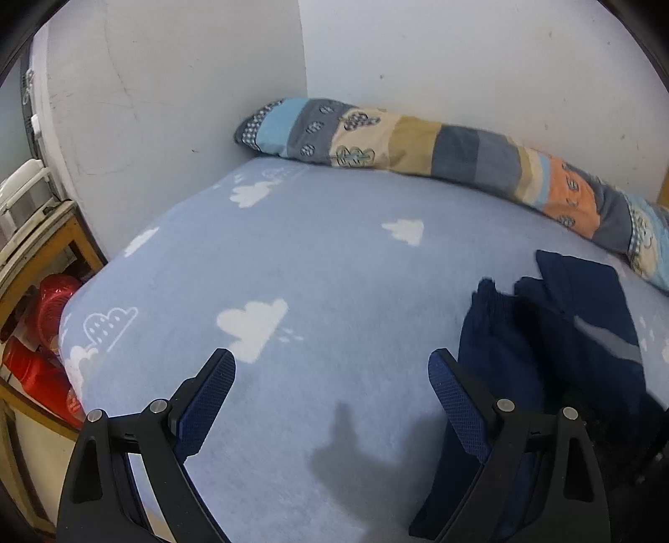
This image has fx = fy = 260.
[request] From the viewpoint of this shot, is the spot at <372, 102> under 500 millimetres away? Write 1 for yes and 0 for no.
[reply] 0
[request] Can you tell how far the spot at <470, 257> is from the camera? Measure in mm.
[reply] 384 millimetres.
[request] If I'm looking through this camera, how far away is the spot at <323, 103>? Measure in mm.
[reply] 663 millimetres.
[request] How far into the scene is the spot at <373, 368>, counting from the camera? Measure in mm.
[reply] 264 millimetres.
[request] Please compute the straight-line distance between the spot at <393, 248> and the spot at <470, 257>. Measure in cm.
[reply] 13.4 centimetres.
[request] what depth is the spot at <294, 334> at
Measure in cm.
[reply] 30.2 centimetres.
